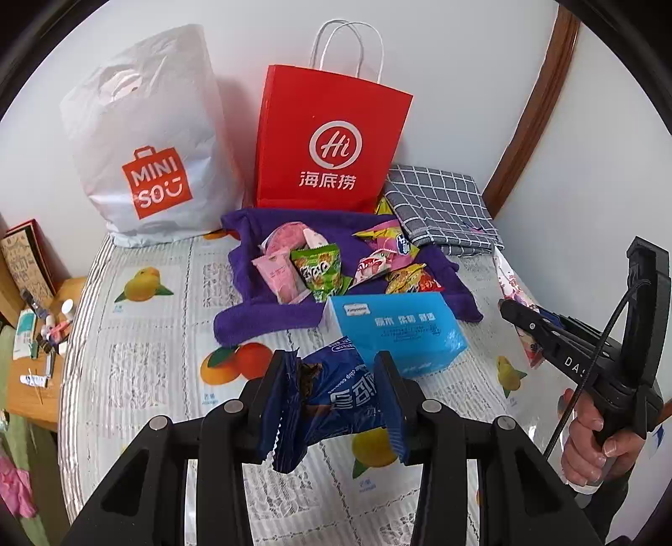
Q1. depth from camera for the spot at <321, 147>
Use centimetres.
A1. 34.7 centimetres

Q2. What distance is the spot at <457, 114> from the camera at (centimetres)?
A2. 44.6 centimetres

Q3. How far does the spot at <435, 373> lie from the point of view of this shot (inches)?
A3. 11.6 inches

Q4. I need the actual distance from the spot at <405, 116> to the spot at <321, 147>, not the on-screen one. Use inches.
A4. 5.9 inches

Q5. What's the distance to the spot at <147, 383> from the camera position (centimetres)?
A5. 20.4 centimetres

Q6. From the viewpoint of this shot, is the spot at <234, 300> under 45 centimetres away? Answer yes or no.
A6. yes

